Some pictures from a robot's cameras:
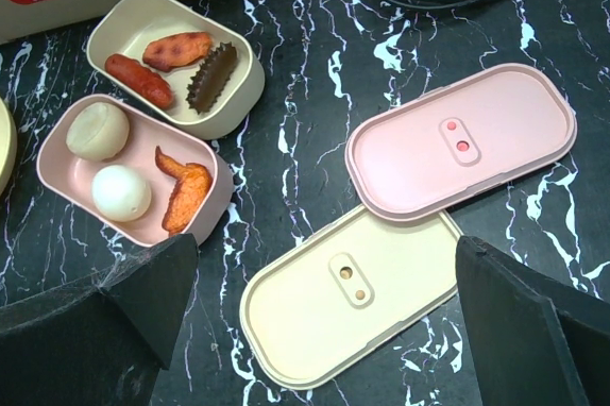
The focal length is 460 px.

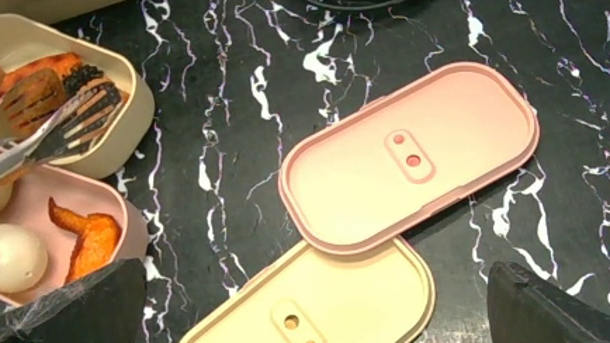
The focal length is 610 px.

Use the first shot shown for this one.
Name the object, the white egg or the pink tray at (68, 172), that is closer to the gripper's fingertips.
The white egg

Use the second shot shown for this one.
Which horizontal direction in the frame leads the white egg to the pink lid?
Right

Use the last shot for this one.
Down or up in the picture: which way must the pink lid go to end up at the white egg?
Down

